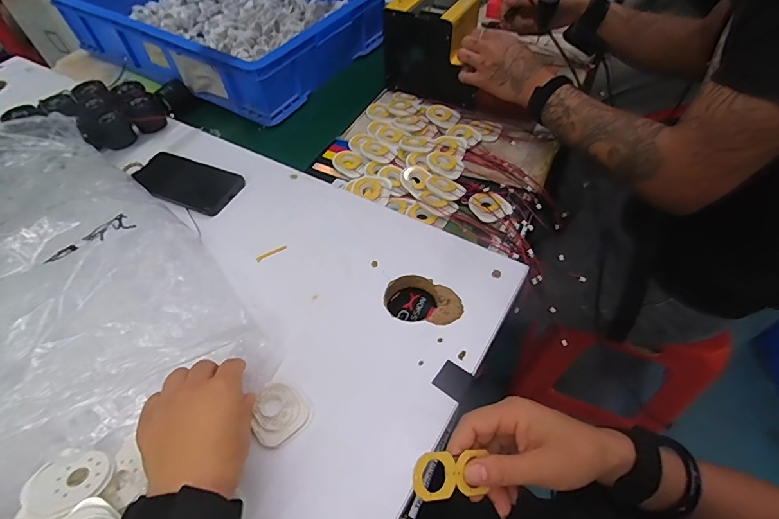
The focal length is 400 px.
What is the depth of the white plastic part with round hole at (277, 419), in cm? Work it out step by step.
Edges: (276, 383), (276, 448)
Real span across the view ≈ 6.2 cm
Span in the image = 448 − 383 = 65 px
Distance from the camera = focal length × real span / span in the image = 400 × 6.2 / 65 = 38.2 cm
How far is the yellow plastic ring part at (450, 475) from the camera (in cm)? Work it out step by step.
Edges: (413, 490), (487, 487)
Real span across the view ≈ 5.7 cm
Span in the image = √((487 − 413)² + (490 − 487)²) = 74 px
Distance from the camera = focal length × real span / span in the image = 400 × 5.7 / 74 = 30.8 cm
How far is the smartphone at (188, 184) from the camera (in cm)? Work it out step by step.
Edges: (135, 170), (231, 200)
Real span across the view ≈ 14.6 cm
Span in the image = √((231 − 135)² + (200 − 170)²) = 101 px
Distance from the camera = focal length × real span / span in the image = 400 × 14.6 / 101 = 57.8 cm
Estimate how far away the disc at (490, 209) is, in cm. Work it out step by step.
Edges: (468, 207), (512, 207)
Real span across the view ≈ 6.1 cm
Span in the image = 512 − 468 = 44 px
Distance from the camera = focal length × real span / span in the image = 400 × 6.1 / 44 = 55.5 cm
